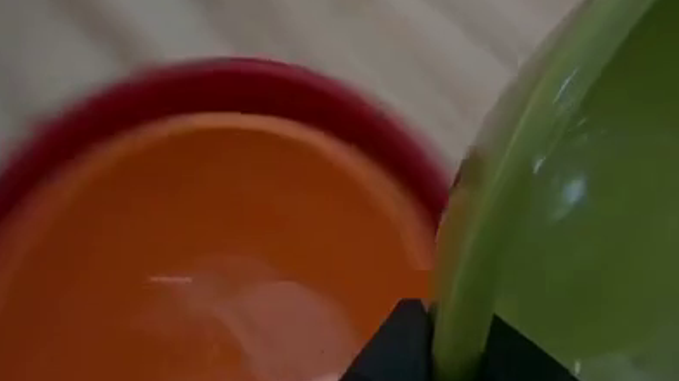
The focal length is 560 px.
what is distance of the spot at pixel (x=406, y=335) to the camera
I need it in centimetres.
8.5 centimetres
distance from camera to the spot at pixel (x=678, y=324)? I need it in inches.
5.1 inches
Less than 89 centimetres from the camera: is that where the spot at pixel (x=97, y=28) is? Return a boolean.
true
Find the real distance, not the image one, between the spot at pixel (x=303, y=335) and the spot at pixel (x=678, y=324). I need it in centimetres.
16.0 centimetres
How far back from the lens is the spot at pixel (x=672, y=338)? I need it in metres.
0.129 metres
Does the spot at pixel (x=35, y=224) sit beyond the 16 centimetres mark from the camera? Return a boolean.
true
